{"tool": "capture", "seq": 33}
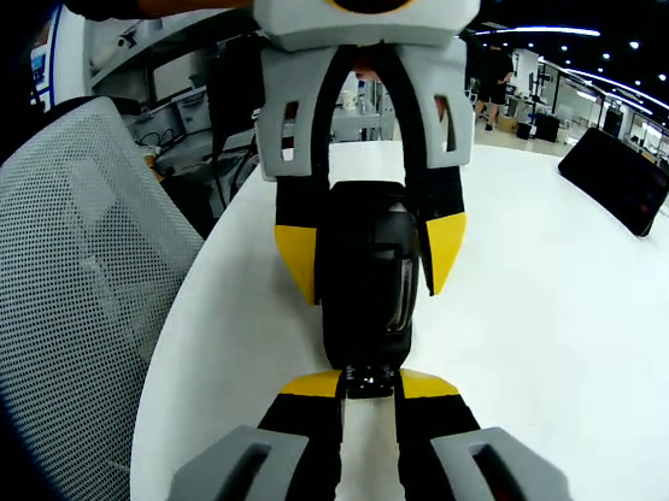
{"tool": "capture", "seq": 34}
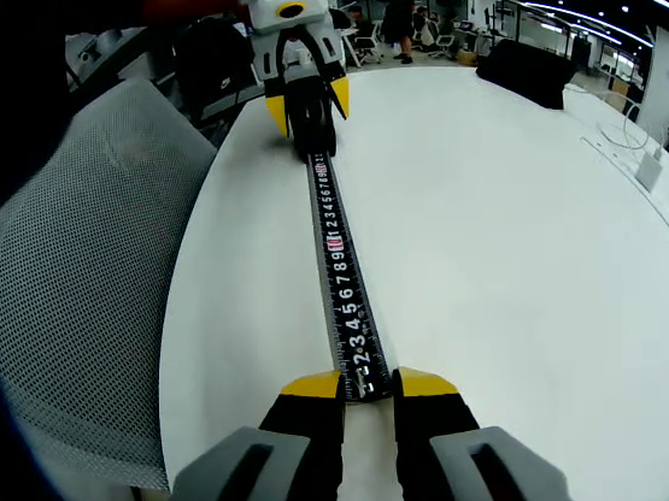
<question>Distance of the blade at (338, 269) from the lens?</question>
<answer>That's 16 cm.</answer>
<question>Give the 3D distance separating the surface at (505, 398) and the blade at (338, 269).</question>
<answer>roughly 13 cm</answer>
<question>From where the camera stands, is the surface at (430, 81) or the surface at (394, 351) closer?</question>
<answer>The surface at (394, 351) is nearer the lens.</answer>
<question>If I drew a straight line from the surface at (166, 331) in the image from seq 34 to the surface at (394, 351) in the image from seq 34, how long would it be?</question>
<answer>It's about 17 cm.</answer>
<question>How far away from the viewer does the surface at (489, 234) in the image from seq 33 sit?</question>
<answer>About 21 cm from the camera.</answer>
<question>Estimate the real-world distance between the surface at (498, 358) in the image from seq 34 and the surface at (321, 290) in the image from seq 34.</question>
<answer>Just about 12 cm.</answer>
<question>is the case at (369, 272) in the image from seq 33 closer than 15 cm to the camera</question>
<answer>Yep</answer>
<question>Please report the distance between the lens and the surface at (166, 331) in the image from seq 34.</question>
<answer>The depth is 17 cm.</answer>
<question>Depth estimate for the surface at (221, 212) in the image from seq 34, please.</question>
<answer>I'd say 24 cm.</answer>
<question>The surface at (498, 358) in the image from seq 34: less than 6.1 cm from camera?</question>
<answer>Nope</answer>
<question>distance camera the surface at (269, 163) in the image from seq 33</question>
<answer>11 cm.</answer>
